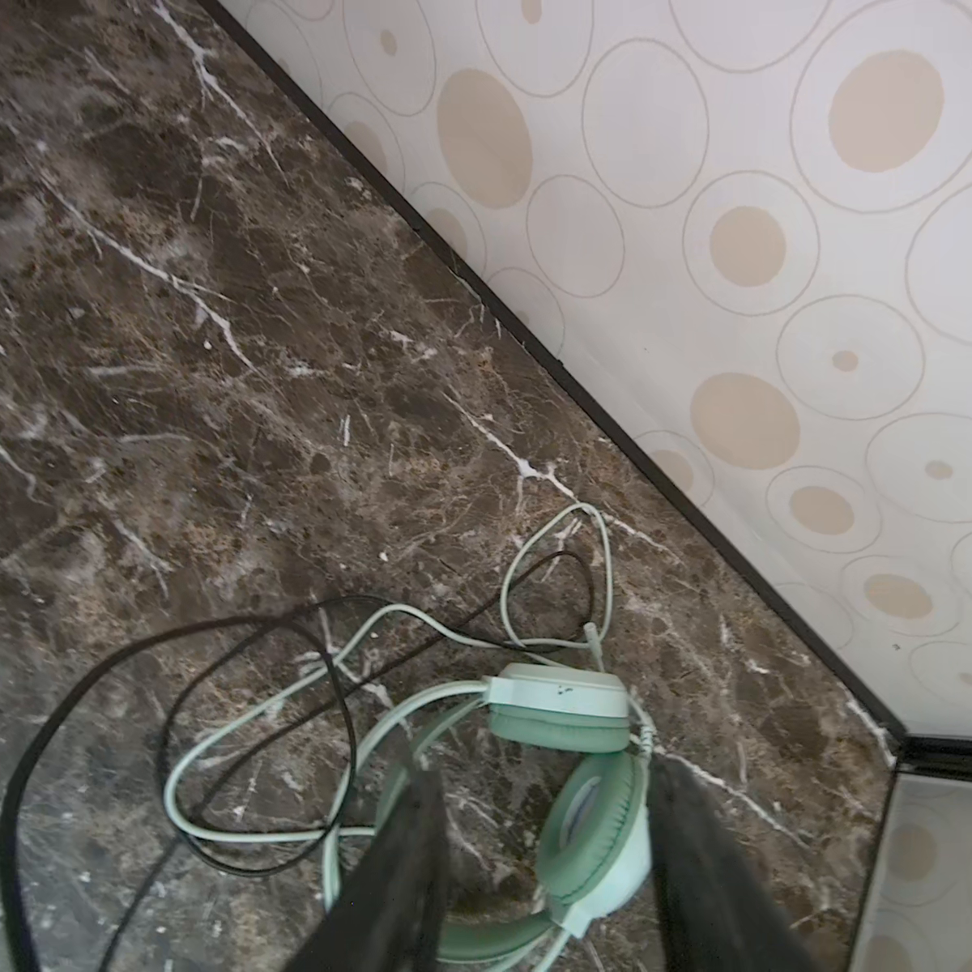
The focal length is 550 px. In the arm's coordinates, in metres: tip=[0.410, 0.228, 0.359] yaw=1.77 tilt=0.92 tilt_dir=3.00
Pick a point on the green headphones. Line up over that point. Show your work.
Green headphones: at (548, 706)
Where the gripper would land: (351, 736)
Gap right in the picture ≈ 0.113 m
Gap up in the picture ≈ 0.016 m
Picture right, in the arm's axes = (cos(yaw), sin(yaw)) = (cos(1.77), sin(1.77)) = (-0.198, 0.980)
Picture up, in the arm's axes = (-sin(yaw), cos(yaw)) = (-0.980, -0.198)
Move = gap right × picture right + gap up × picture up = 0.113 × (-0.198, 0.980) + 0.016 × (-0.980, -0.198) = (-0.038, 0.108) m
Goal = tip + move = (0.410, 0.228) + (-0.038, 0.108) = (0.372, 0.336) m
Distance to move = √((-0.038)² + 0.108²) = 0.114 m
Lined up before the move (within 0.02 m)? 0.114 ≥ 0.02, so no
